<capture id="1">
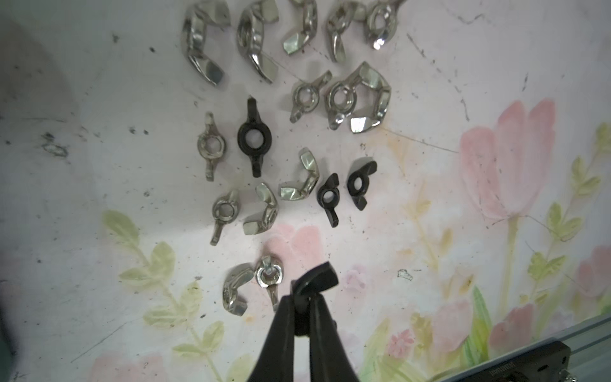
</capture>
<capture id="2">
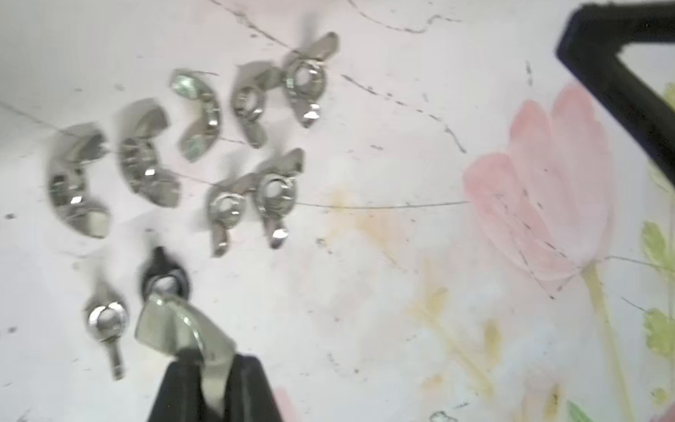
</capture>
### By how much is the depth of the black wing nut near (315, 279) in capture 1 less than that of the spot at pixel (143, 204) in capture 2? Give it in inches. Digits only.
3.6

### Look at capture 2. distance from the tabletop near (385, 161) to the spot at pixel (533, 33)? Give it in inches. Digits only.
4.5

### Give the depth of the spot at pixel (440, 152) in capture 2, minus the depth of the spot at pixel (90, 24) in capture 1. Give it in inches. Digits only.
6.0

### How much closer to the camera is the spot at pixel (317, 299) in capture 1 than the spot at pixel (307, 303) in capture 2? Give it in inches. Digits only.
5.7

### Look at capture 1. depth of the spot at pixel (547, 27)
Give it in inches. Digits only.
6.5

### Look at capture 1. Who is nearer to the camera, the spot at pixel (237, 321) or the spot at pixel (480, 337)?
spot at pixel (237, 321)

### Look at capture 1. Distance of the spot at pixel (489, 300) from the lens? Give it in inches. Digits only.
8.6

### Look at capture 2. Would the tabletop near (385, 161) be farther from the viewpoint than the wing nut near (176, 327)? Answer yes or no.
Yes.

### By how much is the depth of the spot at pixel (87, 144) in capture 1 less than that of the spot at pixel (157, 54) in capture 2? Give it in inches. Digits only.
2.4

